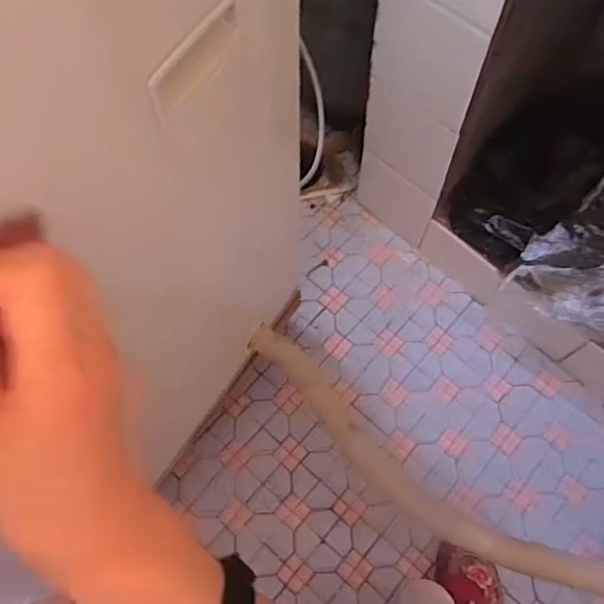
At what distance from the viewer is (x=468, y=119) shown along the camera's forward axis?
711 mm

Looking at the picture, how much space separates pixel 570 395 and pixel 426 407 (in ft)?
0.735

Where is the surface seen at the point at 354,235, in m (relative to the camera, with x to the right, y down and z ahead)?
(0.095, -0.118, 1.010)

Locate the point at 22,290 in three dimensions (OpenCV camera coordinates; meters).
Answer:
(-0.107, -0.004, 0.223)

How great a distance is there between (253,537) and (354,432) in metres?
0.302

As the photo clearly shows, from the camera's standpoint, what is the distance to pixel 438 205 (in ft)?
2.887

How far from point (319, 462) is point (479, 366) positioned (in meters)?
0.304

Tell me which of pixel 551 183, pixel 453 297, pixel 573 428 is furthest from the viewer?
pixel 453 297

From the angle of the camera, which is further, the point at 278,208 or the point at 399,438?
the point at 399,438

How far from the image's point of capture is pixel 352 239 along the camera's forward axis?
100.7 centimetres

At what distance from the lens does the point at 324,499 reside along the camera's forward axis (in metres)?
0.841

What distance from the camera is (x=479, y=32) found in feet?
1.953

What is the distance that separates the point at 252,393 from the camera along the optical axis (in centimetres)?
90.3

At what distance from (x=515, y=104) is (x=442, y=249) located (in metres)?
0.278

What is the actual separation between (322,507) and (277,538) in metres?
0.080

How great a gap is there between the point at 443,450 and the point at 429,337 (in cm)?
18.4

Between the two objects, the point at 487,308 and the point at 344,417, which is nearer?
the point at 344,417

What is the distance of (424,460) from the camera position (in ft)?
2.832

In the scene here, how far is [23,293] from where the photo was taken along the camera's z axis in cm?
22.2

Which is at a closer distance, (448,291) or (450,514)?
(450,514)

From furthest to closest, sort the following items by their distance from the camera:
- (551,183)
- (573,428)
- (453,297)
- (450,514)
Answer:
(453,297) → (573,428) → (551,183) → (450,514)

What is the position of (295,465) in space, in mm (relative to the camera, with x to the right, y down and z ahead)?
(-9, 251, 861)

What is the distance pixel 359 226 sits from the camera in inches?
40.05
